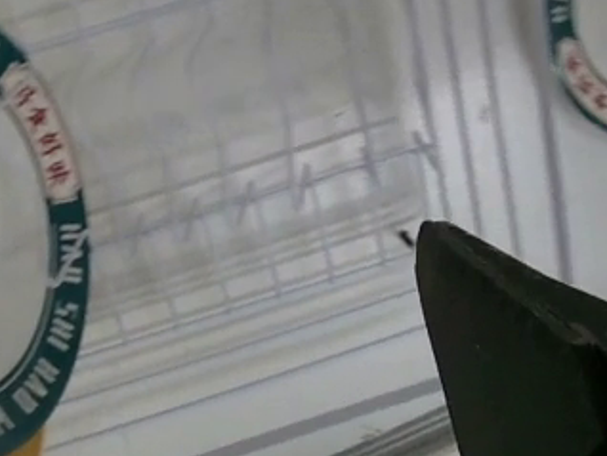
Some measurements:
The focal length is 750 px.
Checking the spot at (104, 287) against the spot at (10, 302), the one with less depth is the spot at (10, 302).
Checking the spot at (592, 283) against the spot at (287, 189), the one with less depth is the spot at (287, 189).
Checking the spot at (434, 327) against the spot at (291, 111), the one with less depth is the spot at (434, 327).
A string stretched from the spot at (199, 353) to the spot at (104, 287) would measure 7.3 cm.
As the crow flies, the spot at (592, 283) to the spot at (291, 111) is 23.5 cm.
